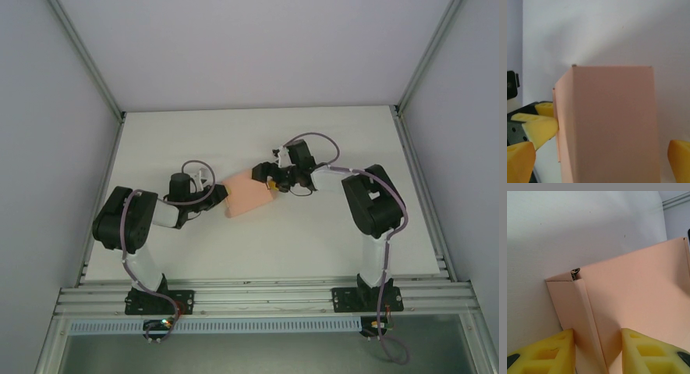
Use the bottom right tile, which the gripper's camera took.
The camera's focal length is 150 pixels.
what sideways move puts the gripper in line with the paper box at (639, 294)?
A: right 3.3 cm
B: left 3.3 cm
A
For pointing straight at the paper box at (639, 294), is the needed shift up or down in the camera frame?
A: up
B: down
A
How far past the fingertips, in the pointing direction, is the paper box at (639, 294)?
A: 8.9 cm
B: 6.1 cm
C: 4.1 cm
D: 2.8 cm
D
